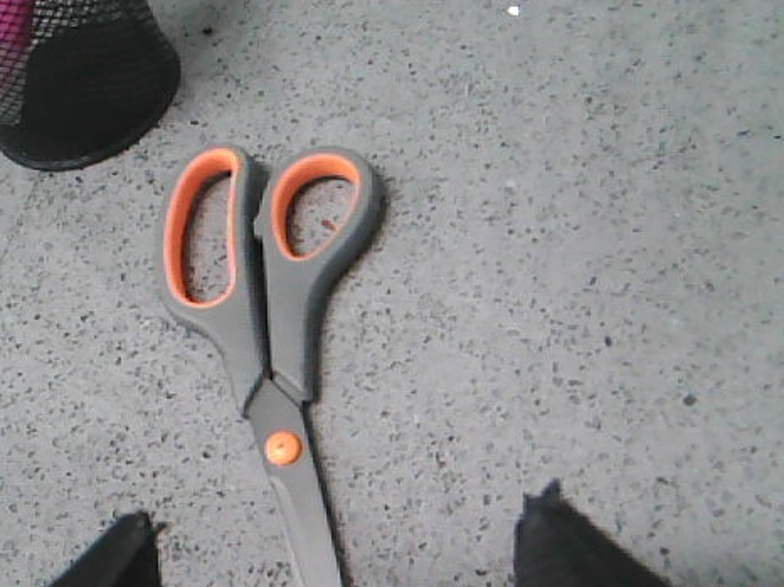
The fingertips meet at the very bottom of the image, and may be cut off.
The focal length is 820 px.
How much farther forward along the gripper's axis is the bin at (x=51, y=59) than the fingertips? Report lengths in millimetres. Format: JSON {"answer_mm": 214}
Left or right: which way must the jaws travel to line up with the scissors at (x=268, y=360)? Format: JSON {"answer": "left"}
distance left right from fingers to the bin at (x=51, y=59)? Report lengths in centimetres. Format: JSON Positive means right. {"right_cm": -10.1}
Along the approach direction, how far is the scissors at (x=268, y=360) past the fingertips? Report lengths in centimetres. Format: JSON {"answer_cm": 13.6}
